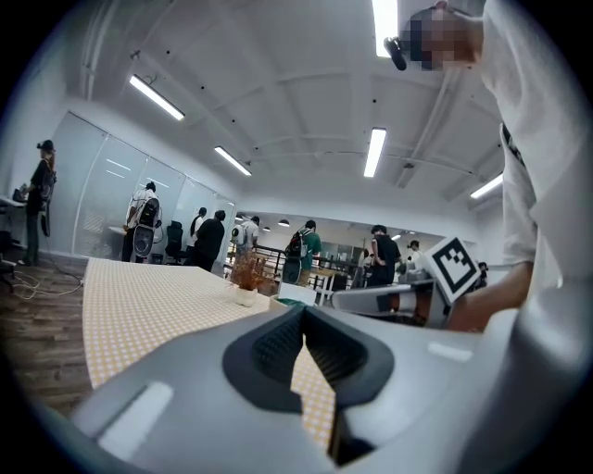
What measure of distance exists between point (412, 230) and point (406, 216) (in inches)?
17.04

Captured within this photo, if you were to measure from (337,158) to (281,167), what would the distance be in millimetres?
1799

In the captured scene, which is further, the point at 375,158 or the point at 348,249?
the point at 348,249

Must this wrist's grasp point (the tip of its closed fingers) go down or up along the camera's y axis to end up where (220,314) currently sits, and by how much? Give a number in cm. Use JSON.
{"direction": "down", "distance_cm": 24.5}

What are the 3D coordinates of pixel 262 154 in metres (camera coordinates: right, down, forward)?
(-1.098, -2.473, 3.733)

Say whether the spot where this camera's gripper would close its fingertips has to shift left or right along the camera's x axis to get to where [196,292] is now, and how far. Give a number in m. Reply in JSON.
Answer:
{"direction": "left", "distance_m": 0.512}

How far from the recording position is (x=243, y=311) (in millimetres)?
535

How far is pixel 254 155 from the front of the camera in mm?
3679

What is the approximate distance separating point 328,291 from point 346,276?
42.42 inches

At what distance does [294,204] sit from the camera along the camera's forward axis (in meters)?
4.09

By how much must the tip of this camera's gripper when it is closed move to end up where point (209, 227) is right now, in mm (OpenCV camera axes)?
(-1538, -220, 2035)

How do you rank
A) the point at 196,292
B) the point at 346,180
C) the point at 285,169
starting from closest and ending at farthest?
the point at 196,292 → the point at 346,180 → the point at 285,169

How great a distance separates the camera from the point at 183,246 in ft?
9.73

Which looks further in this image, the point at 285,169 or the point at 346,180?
the point at 285,169

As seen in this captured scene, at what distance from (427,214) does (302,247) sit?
3.62 meters

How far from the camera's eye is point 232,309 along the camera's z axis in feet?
1.71

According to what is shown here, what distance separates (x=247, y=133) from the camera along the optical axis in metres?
2.99

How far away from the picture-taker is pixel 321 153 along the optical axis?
2.42 m

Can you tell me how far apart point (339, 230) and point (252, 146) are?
3759 mm

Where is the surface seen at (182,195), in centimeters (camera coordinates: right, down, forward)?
(-286.9, -101.9, 278.5)

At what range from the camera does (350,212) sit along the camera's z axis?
3.61 m

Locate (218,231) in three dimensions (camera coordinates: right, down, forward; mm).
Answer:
(-1436, -91, 2264)

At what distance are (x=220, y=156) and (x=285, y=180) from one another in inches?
85.03

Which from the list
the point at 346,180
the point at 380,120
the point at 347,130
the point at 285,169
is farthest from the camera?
the point at 285,169

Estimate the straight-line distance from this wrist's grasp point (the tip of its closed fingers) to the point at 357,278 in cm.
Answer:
341.5

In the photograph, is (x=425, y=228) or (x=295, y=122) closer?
(x=295, y=122)

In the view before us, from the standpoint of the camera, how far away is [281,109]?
2244 millimetres
